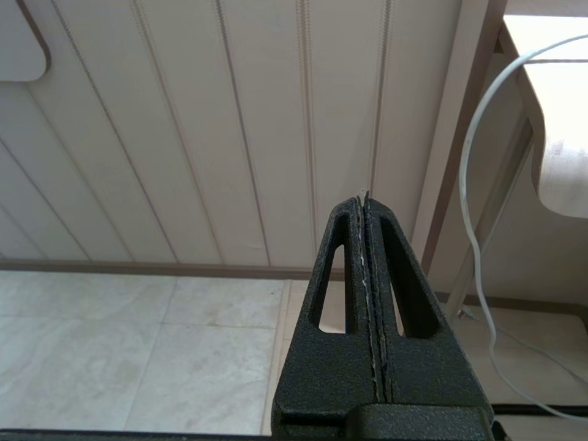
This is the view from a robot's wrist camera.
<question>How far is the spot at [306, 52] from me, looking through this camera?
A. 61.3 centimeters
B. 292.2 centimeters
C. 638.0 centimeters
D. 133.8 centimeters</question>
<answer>A</answer>
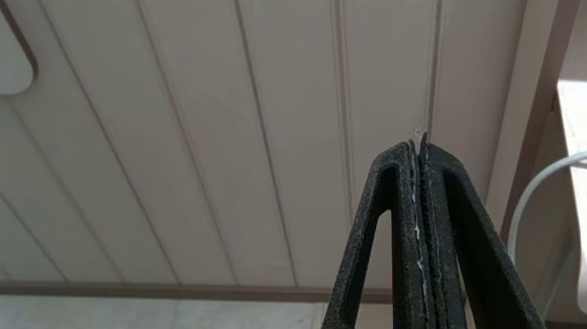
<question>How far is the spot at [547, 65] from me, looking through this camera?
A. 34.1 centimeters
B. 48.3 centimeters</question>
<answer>B</answer>
